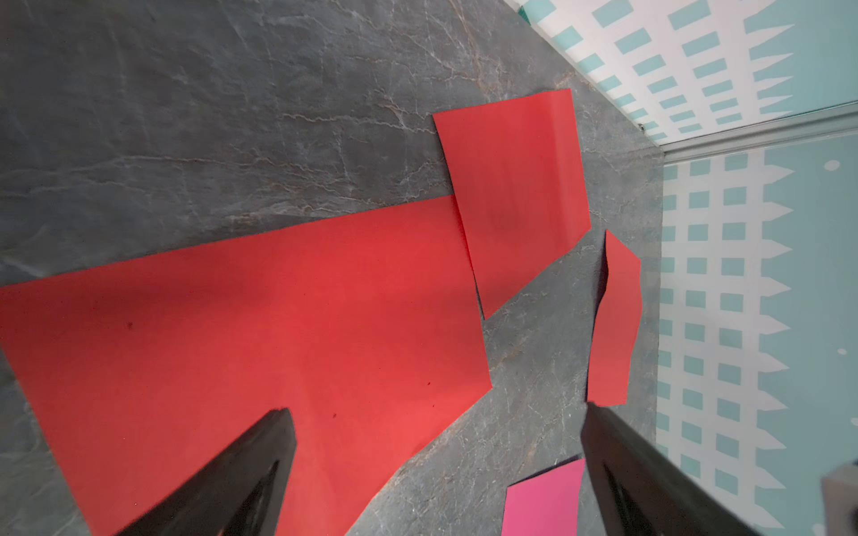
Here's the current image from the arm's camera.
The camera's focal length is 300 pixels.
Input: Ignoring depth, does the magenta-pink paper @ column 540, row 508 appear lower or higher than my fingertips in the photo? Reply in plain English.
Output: The magenta-pink paper @ column 540, row 508 is lower in the photo.
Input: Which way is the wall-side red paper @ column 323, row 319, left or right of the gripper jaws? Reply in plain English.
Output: In the photo, the wall-side red paper @ column 323, row 319 is found to the left of the gripper.
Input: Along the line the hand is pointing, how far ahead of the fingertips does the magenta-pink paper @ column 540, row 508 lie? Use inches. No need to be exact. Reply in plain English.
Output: The approach-axis offset between the TCP and the magenta-pink paper @ column 540, row 508 is 4 in.
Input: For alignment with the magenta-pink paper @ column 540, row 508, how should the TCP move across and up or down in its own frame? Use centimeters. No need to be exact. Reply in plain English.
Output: Aligning the claw with the magenta-pink paper @ column 540, row 508 in the gripper's frame takes 11 cm to the right and 25 cm down.
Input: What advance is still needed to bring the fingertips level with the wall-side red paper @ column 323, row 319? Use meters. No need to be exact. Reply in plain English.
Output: The axial distance from the jaws to the wall-side red paper @ column 323, row 319 is 0.06 m.
